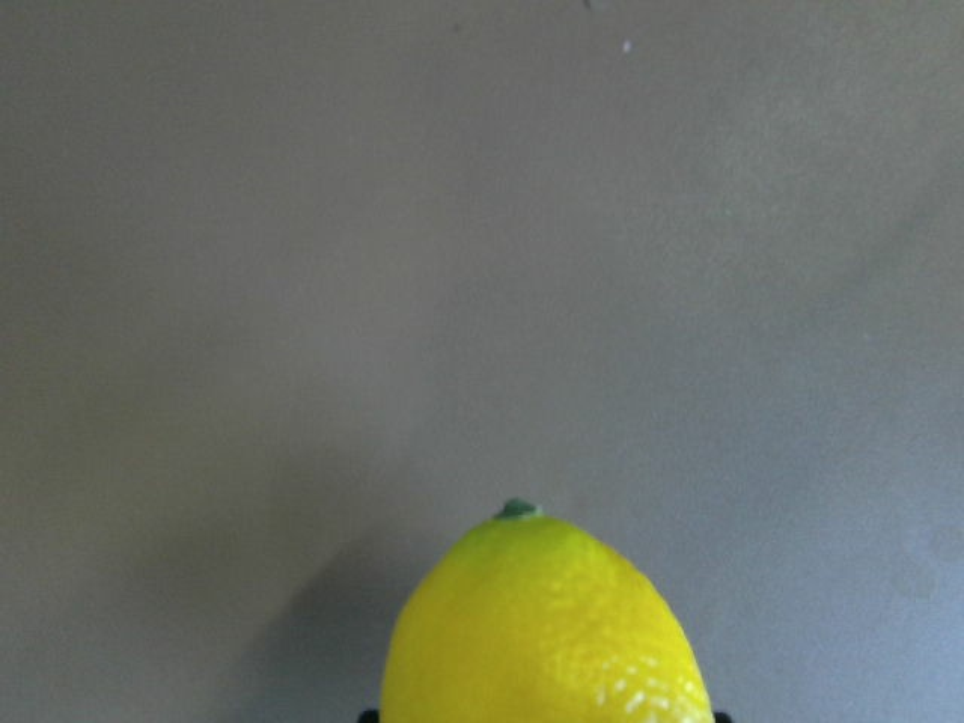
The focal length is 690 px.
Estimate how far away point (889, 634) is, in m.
0.189
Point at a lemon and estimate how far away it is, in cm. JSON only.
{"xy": [533, 625], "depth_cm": 12.5}
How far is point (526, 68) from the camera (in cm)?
17.3
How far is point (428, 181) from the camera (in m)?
0.172
